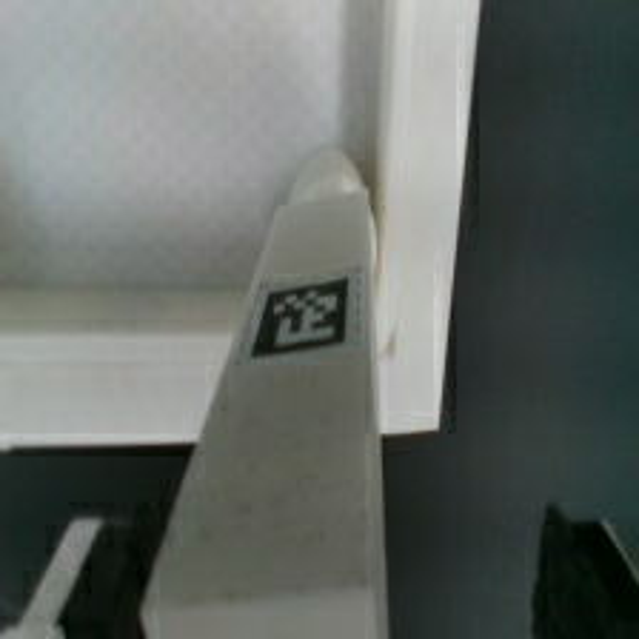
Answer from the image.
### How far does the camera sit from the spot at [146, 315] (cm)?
That's 18.3 centimeters.

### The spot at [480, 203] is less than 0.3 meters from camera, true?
Yes

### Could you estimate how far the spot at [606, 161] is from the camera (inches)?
About 7.7 inches.

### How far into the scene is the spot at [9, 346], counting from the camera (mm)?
The spot at [9, 346] sits about 171 millimeters away.

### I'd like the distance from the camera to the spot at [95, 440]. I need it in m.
About 0.182 meters from the camera.

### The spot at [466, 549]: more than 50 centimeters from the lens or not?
No

